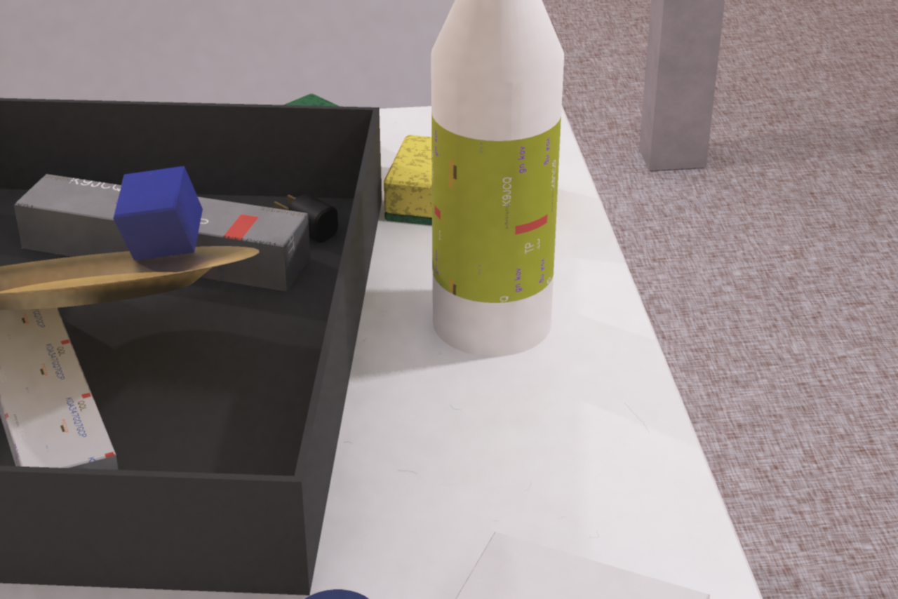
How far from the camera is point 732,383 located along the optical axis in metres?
2.060

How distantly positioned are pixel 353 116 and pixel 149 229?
198 mm

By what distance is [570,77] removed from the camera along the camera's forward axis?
2889mm

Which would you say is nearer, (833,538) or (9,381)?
(9,381)

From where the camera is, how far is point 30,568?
741 mm

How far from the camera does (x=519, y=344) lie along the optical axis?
911 millimetres

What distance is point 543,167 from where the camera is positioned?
0.851 meters

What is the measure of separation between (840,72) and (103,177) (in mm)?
2136

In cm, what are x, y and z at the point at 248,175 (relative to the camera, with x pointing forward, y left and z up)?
(106.3, 14.5, 9.0)

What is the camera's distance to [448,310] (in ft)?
2.977

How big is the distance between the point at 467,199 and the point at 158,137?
29.9 cm

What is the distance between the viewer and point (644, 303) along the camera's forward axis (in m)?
2.227

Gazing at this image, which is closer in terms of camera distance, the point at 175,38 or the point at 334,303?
the point at 334,303

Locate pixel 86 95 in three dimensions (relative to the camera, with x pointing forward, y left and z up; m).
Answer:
(1.430, 0.352, 0.199)

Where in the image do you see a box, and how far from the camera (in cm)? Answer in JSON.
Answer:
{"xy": [48, 395], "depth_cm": 81.2}

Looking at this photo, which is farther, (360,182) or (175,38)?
(175,38)

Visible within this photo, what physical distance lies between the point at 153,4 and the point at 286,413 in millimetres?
657

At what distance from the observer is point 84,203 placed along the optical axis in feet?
3.250
